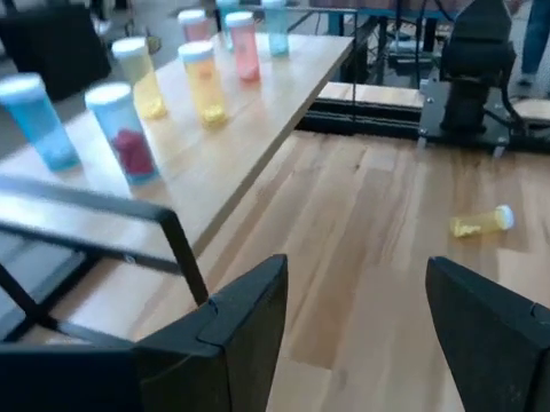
Prompt: Which direction, left or right, would the yellow bottle at column 130, row 50 need to go to end up on the other side of the blue-filled bottle at column 21, row 93 as seen by the camera? Return JSON.
Response: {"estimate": "left"}

Prompt: To start with the leftmost of the two items in the image, which should the arm pick up, the blue-filled bottle at column 21, row 93 or the yellow bottle at column 130, row 50? Return JSON.
Response: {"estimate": "the blue-filled bottle"}

